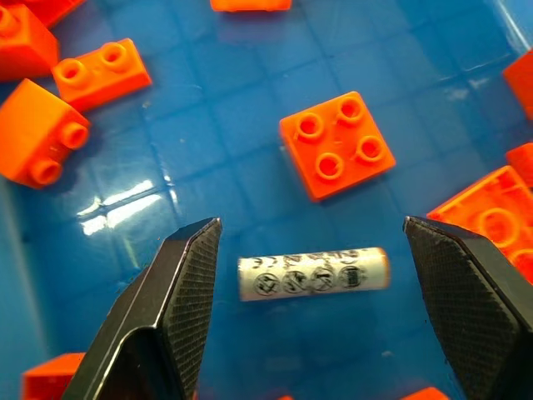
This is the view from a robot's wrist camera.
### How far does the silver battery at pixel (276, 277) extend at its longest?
4.9 cm

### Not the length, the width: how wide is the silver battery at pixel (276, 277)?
1.3 cm

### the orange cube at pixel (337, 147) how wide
3.3 cm

